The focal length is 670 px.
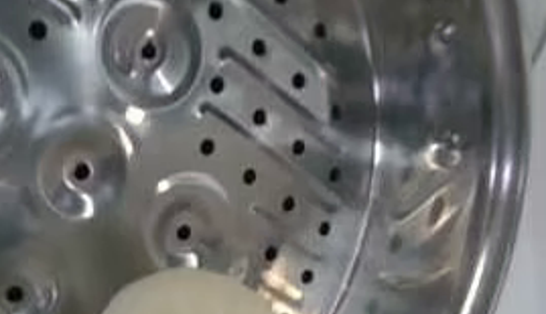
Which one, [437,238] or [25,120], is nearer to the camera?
[25,120]

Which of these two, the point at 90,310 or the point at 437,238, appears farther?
the point at 437,238

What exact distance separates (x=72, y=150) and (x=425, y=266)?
0.503ft

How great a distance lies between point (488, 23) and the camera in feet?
0.837

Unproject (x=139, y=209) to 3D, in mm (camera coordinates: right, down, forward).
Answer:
(-52, 20, 254)

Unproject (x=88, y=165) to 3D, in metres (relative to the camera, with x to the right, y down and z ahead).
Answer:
(-0.068, 0.003, 0.242)

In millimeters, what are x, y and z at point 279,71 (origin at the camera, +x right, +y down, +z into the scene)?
(1, -35, 287)

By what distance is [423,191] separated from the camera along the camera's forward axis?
0.294 meters

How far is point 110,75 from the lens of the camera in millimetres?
245

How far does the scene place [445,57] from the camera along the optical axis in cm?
27.5

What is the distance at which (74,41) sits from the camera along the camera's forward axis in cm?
23.6

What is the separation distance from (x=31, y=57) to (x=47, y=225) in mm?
60

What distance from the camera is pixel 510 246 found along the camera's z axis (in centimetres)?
27.8

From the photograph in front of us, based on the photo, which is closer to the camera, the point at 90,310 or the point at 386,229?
the point at 90,310

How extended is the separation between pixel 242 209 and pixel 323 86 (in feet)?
0.212

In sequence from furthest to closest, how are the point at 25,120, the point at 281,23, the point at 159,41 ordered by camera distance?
1. the point at 281,23
2. the point at 159,41
3. the point at 25,120

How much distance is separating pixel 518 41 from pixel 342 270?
0.385ft

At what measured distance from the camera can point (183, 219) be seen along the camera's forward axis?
0.266m

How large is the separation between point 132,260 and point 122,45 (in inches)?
3.21

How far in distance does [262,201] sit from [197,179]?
0.108 feet

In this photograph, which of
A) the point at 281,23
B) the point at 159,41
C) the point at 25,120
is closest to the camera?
the point at 25,120

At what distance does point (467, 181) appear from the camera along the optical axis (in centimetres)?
28.0

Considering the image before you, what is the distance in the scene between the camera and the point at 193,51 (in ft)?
0.864
